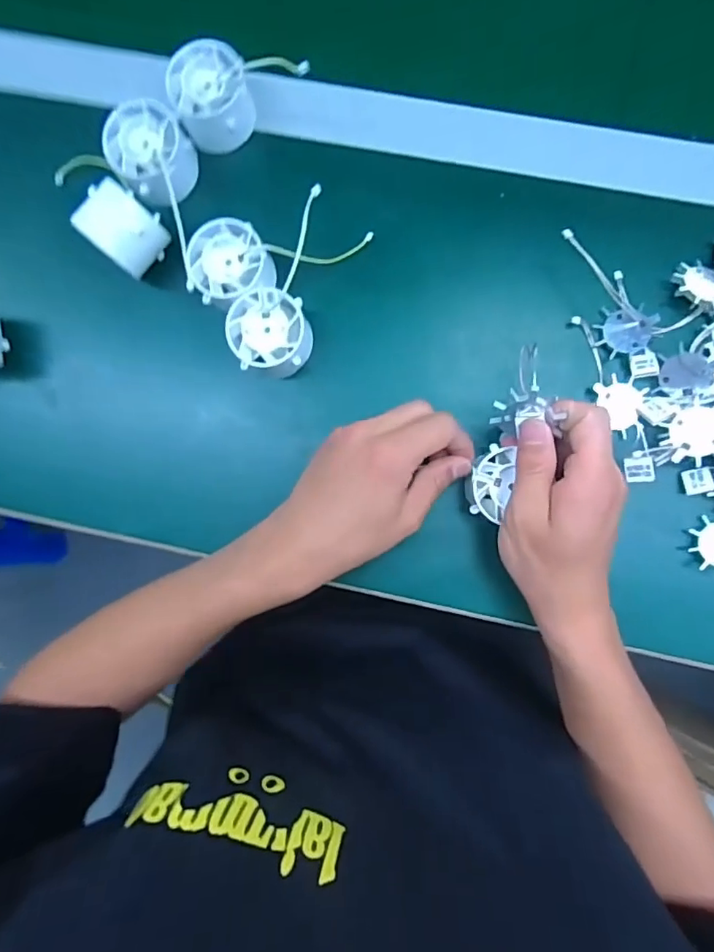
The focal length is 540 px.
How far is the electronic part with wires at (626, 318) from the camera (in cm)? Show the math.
Edges: (561, 236), (657, 332)
Real size ≈ 9.0 cm
Size in pixels = √((657 − 561)² + (332 − 236)²) = 136 px
Depth = focal length × real size / size in pixels = 540 × 9.0 / 136 = 35.7 cm
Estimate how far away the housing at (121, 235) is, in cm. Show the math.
Edges: (87, 195), (163, 258)
Real size ≈ 6.6 cm
Size in pixels = √((163 − 87)² + (258 − 195)²) = 99 px
Depth = focal length × real size / size in pixels = 540 × 6.6 / 99 = 36.0 cm
